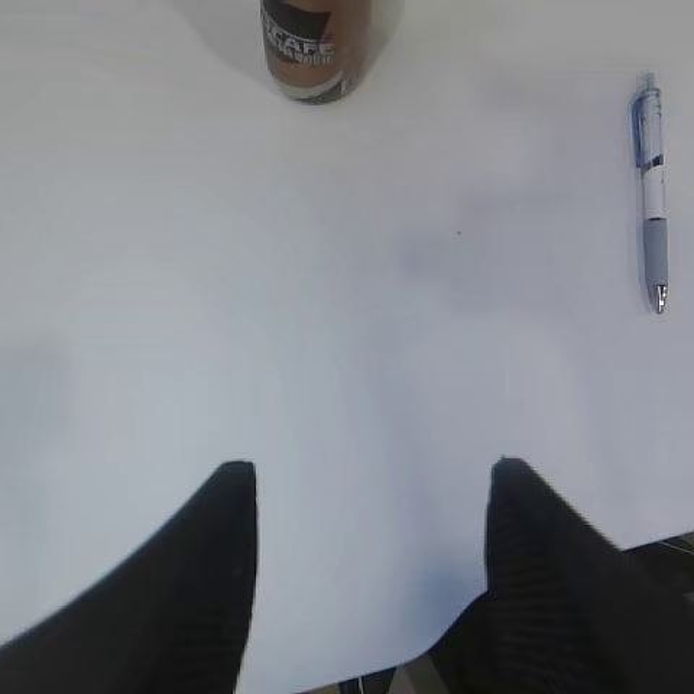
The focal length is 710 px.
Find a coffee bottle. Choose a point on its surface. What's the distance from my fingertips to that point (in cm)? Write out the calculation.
Where the fingertips would meet: at (372, 511), depth ≈ 12.0 cm
Coffee bottle: at (315, 36), depth ≈ 35.4 cm
Ahead = object depth - fingertip depth = 35.4 - 12.0 = 23.4 cm
Right of the fingertips ≈ -2.4 cm
Down from the fingertips ≈ -17.4 cm
Distance = √(ahead² + right² + down²) = √(23.4² + (-2.4)² + (-17.4)²) = 29.3 cm
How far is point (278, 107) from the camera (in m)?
0.420
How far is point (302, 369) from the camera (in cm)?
39.1
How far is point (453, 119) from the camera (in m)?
0.427
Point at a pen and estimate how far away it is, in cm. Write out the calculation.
Pixel: (645, 109)
Opposite edges: (645, 75), (657, 311)
Size in pixels = √((657 - 645)² + (311 - 75)²) = 236 px
True size ≈ 14.9 cm
Depth = focal length · true size / size in pixels = 710 · 14.9 / 236 = 44.8 cm
